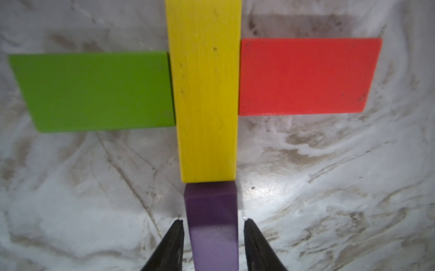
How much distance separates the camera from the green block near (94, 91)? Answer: 0.06 meters
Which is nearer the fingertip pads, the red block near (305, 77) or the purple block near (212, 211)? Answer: The purple block
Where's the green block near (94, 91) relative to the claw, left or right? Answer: Left
